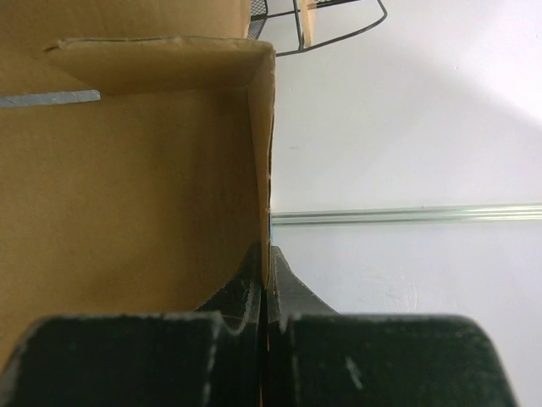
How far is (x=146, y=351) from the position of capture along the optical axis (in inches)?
1.24

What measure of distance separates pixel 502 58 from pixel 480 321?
462 millimetres

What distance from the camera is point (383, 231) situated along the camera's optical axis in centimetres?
79.3

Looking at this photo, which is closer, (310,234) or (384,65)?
(384,65)

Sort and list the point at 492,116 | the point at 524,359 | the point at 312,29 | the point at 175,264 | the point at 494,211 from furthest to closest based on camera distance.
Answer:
1. the point at 494,211
2. the point at 492,116
3. the point at 524,359
4. the point at 312,29
5. the point at 175,264

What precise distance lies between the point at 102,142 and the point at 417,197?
2.522 ft

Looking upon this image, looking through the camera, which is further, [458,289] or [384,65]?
[458,289]

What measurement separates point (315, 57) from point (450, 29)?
0.722ft

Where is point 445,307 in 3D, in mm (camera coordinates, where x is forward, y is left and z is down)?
(632, -340, 198)

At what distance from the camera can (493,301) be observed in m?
0.623

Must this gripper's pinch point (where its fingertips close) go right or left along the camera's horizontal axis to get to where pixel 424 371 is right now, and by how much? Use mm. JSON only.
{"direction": "right", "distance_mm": 16}

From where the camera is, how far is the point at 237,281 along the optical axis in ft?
0.322

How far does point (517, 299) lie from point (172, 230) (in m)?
0.710

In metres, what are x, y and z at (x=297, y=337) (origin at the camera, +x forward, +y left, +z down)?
(0.034, -0.003, 0.014)

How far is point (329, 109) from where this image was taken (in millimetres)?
658

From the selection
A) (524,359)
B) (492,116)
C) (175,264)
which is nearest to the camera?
(175,264)

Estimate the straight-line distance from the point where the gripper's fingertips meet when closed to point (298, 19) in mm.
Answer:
287

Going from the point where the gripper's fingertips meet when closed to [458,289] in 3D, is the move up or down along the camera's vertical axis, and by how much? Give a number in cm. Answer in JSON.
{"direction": "down", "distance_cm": 14.9}

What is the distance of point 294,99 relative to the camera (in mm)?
654

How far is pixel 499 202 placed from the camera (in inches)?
29.66

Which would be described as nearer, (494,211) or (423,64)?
(423,64)

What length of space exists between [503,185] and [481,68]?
11.46 inches

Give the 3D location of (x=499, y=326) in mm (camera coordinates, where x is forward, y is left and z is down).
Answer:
(588, -413, 219)

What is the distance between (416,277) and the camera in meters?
0.690

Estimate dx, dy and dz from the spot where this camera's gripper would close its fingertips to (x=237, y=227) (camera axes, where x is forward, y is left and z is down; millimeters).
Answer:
(0, 12, -10)

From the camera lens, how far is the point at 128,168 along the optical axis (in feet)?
0.483

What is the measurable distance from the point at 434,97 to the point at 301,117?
0.252 metres
